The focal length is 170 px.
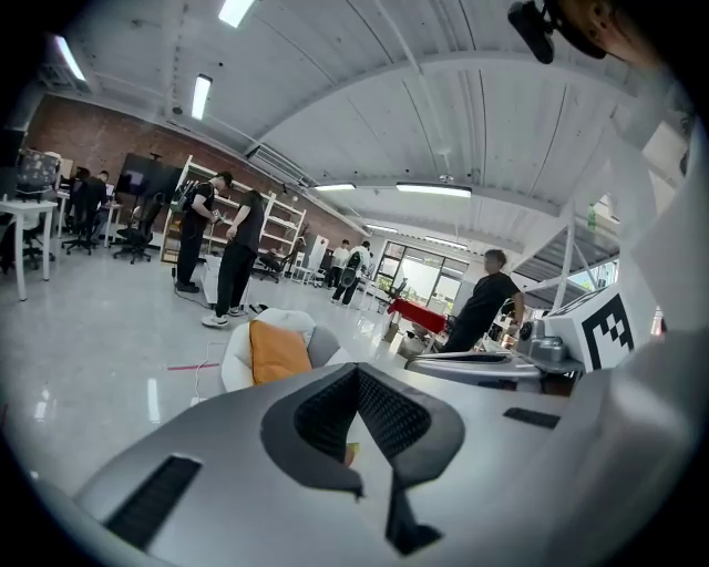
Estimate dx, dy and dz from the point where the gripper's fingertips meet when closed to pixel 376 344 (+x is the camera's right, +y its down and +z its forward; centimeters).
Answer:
(31.2, 88.2, 234.4)

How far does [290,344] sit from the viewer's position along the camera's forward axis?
897 mm

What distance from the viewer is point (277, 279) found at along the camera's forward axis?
12.186 feet

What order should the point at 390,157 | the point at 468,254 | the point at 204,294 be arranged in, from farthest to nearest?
the point at 468,254
the point at 390,157
the point at 204,294

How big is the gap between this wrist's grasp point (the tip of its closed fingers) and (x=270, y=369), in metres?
0.785

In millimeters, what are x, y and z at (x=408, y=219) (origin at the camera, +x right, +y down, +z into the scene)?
(1505, -1818, 4459)

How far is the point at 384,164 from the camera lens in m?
2.504

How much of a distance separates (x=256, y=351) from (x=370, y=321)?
2.921 m

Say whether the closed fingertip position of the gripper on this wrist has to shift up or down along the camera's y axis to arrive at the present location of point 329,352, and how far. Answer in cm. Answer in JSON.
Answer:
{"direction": "down", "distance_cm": 44.1}

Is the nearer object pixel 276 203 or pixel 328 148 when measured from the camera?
pixel 328 148

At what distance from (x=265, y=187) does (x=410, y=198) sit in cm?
361.9

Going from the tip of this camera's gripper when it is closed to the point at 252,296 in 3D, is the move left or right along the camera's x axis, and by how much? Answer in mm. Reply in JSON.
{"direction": "left", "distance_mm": 1651}

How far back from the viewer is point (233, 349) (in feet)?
2.294

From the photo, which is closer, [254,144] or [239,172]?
[254,144]

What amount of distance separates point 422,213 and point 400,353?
3331 millimetres

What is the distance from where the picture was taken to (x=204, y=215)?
1513 millimetres

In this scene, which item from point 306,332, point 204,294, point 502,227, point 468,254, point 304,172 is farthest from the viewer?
point 468,254

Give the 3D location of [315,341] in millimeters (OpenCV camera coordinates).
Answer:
(-285, 414, 1141)

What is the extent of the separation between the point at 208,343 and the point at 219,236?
3.131 meters

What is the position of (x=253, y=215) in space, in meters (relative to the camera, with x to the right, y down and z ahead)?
(-1.002, -0.674, 1.433)

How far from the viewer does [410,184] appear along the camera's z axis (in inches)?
90.50

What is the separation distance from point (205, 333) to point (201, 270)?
1.975 m

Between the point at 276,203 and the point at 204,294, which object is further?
the point at 276,203

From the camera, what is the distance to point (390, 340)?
265.7cm

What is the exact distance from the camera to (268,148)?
2604 mm

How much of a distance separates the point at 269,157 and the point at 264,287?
283.4 cm

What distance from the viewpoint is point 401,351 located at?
2350 millimetres
